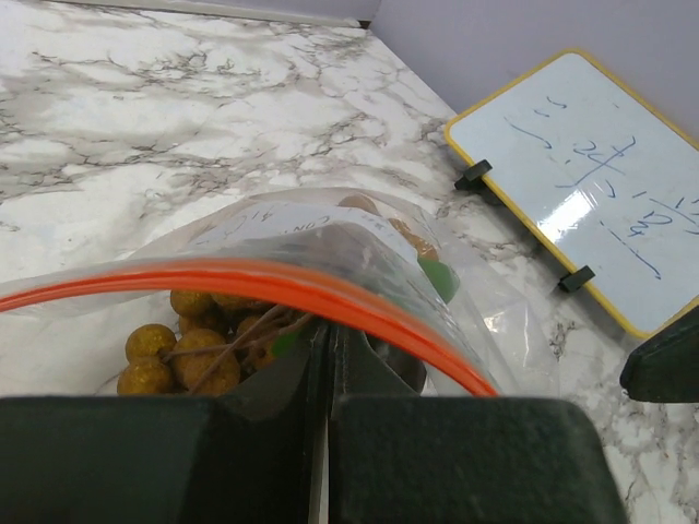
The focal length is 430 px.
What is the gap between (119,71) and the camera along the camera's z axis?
0.36m

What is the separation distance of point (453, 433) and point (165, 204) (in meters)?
0.30

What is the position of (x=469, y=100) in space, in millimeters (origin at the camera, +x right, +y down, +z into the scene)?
(171, -248, 633)

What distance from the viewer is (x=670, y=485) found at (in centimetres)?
33.0

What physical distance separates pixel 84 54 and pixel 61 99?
6.9cm

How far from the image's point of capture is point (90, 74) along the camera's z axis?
1.133 ft

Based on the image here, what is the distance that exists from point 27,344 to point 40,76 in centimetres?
22.7

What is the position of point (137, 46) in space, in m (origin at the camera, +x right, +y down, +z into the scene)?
(-0.201, -0.206, 0.393)

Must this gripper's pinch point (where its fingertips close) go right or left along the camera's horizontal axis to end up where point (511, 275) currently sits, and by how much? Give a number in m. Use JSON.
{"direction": "right", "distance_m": 0.160}

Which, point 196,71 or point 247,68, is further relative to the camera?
point 247,68

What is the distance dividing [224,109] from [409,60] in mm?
406

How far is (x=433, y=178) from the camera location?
0.46 meters

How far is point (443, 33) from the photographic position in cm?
62.8

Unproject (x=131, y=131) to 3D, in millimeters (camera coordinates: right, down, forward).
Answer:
(-170, -104, 325)

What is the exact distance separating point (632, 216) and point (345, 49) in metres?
0.41

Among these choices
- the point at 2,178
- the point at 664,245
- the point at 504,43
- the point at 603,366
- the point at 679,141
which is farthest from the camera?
the point at 504,43

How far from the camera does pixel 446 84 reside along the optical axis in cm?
64.8

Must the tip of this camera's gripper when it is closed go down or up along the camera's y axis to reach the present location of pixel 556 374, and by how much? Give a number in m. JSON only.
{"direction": "down", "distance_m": 0.070}

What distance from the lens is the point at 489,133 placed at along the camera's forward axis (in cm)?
47.2

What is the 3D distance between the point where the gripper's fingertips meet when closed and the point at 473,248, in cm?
29.6

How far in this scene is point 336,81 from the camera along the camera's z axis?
509 mm

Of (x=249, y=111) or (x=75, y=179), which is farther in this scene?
(x=249, y=111)

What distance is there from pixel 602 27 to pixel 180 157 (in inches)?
19.42

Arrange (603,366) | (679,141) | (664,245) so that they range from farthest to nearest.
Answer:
1. (679,141)
2. (664,245)
3. (603,366)

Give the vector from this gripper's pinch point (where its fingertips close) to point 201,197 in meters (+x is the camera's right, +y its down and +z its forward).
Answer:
(-0.105, -0.071, 0.165)

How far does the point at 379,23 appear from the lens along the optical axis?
0.70 m

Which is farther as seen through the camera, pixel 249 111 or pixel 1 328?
pixel 249 111
